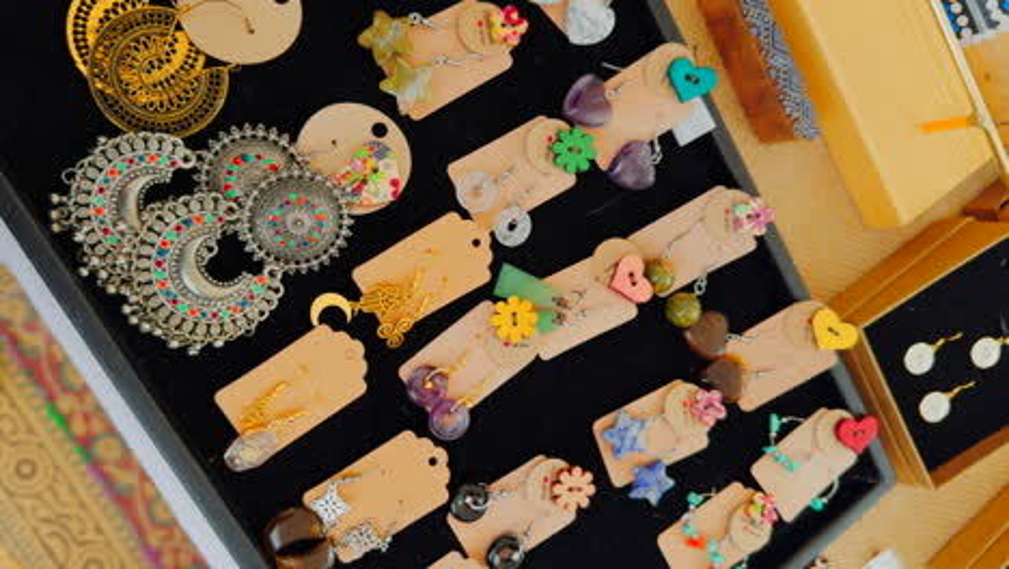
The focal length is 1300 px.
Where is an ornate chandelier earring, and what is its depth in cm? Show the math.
Position in the image: (115, 199)
Opposite edges: (80, 272), (151, 134)
Apparent size = √((151 - 80)² + (272 - 134)²) = 155 px
Real size ≈ 5.8 cm
Depth = focal length · real size / apparent size = 1300 · 5.8 / 155 = 48.6 cm
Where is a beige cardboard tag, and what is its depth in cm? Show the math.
Position in the image: (302, 380)
Opposite edges: (225, 414), (363, 354)
Apparent size = √((363 - 225)² + (414 - 354)²) = 150 px
Real size ≈ 6.0 cm
Depth = focal length · real size / apparent size = 1300 · 6.0 / 150 = 52.0 cm
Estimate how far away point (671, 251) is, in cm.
57.5
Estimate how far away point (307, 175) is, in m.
0.509
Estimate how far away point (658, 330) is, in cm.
57.9
